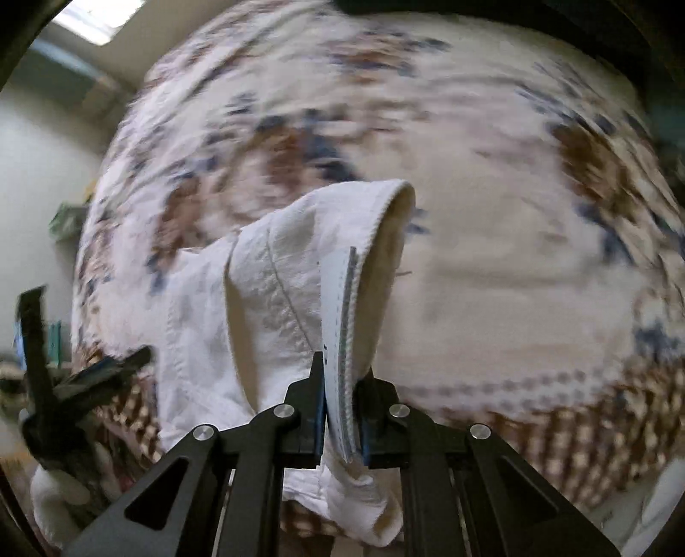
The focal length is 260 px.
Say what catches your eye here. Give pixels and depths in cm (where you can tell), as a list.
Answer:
- pants [300, 291]
- blurred blanket [492, 214]: 23.5 cm

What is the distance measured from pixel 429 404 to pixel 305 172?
30.5 centimetres

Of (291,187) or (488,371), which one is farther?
(291,187)

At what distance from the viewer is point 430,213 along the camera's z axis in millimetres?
258

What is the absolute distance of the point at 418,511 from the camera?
0.040 meters

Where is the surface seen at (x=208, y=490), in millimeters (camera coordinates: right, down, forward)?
(-34, 51, 46)

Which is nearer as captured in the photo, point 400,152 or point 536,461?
point 536,461

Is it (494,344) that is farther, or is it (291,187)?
(291,187)

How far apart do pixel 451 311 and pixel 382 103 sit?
11.41 inches

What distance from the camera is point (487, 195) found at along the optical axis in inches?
9.43

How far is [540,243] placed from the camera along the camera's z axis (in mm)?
215

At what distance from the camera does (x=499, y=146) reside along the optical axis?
9.45 inches

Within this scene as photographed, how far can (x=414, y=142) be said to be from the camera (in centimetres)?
27.4

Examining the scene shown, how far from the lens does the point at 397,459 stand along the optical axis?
6.3 cm

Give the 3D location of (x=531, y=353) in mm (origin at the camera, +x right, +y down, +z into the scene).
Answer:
(184, 62, 204)

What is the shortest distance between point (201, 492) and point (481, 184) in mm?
319

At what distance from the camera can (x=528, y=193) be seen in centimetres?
22.4

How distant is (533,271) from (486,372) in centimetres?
11.3
